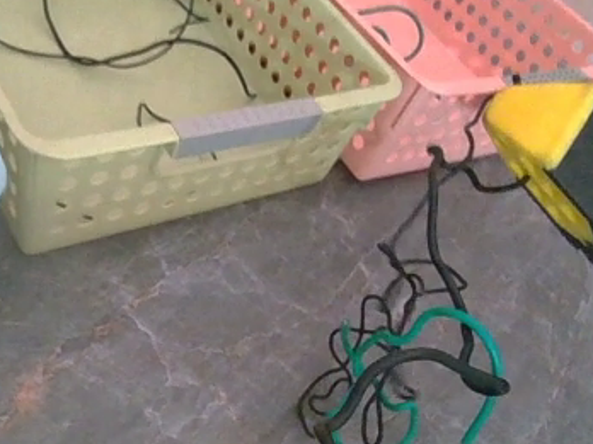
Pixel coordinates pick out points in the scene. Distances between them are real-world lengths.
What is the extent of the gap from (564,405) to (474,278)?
84 mm

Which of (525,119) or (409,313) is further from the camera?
(409,313)

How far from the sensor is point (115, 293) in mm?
310

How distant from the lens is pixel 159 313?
0.313 metres

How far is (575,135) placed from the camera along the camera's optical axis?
25.0 cm

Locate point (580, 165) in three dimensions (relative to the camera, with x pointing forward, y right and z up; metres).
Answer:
(0.250, 0.098, 0.019)

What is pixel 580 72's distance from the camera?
445 mm

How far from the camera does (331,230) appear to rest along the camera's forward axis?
1.296 ft

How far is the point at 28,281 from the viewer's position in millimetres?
296

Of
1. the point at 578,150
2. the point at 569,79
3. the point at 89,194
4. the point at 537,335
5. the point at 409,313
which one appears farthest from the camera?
the point at 569,79

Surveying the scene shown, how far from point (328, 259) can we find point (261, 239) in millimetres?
39

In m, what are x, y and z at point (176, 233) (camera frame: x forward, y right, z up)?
(0.348, -0.063, -0.006)

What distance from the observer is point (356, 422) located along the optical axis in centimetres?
31.0

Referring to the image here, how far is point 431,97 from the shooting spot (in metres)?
0.372

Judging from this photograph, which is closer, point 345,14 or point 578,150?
point 578,150

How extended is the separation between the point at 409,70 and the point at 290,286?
13.0 centimetres

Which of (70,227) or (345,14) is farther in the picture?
(345,14)

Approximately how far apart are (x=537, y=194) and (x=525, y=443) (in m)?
0.140

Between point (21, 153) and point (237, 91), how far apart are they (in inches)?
8.40

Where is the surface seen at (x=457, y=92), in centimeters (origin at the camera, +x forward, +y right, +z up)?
(37.1, 8.3, 6.8)

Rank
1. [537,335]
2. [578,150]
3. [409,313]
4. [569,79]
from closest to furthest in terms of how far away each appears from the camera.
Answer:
[578,150] → [409,313] → [537,335] → [569,79]

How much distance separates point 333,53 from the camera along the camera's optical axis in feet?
1.293

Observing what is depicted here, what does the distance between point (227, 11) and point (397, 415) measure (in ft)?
0.942
